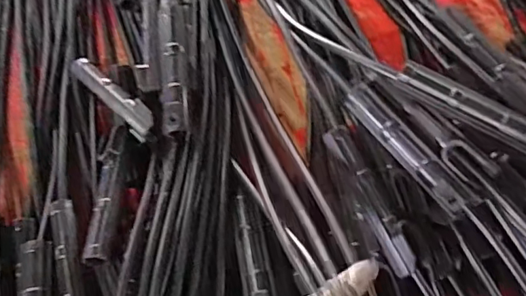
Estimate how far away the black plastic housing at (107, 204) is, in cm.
53.1
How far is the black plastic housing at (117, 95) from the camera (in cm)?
59.0
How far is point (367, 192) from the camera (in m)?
0.485
